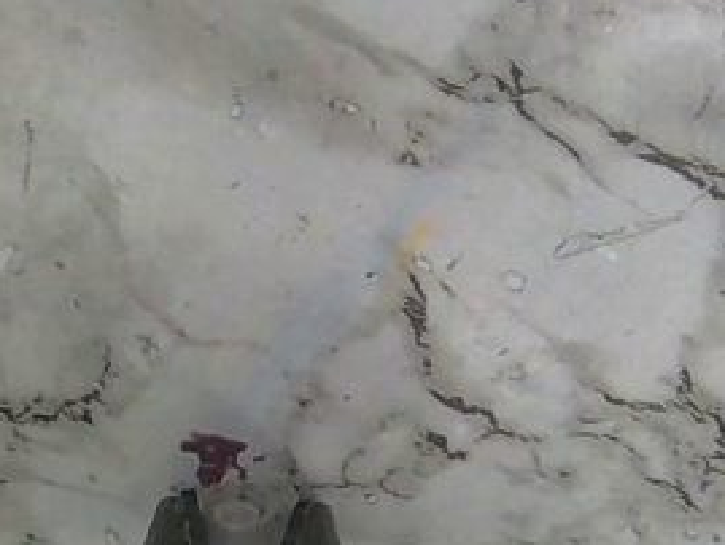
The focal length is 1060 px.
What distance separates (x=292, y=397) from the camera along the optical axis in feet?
0.465

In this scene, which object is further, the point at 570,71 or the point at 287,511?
the point at 287,511

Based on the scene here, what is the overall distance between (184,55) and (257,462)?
0.056 meters

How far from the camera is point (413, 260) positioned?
0.135 metres

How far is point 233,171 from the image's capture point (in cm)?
12.9

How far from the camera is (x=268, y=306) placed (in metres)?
0.136

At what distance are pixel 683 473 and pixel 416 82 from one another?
6.8cm

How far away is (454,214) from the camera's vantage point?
13.3cm

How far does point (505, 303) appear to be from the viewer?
13.8 cm

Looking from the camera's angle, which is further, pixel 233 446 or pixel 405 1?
pixel 233 446

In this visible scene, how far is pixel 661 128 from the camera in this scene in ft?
0.429

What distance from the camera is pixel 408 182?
13.1 centimetres

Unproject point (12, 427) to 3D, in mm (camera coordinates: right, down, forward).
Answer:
(-48, 21, 141)

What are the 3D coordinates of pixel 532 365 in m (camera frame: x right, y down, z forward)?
(0.022, 0.013, 0.142)

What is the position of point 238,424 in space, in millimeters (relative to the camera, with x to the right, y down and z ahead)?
(-17, 21, 143)

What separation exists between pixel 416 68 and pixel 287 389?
45 mm

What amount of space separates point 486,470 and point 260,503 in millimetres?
32

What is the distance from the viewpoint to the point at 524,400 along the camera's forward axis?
0.472ft

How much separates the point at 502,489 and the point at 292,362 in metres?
0.036

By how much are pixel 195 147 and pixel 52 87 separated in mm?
18
